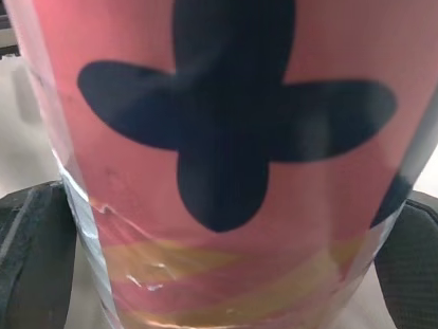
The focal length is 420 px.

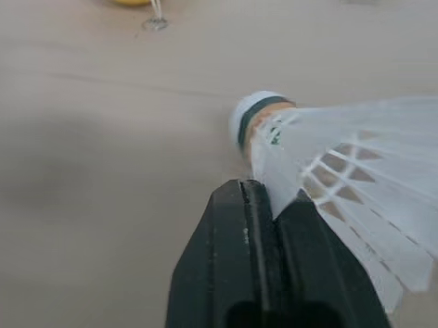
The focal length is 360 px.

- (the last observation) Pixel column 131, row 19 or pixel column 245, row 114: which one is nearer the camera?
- Pixel column 245, row 114.
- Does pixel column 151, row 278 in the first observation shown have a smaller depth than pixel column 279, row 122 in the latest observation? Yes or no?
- Yes.
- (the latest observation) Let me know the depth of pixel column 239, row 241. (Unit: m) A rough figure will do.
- ~0.06 m.
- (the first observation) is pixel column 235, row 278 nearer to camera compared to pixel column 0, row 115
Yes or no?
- Yes.
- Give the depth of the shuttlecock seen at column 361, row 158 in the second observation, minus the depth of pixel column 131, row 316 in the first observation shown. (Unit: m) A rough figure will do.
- 0.06 m.
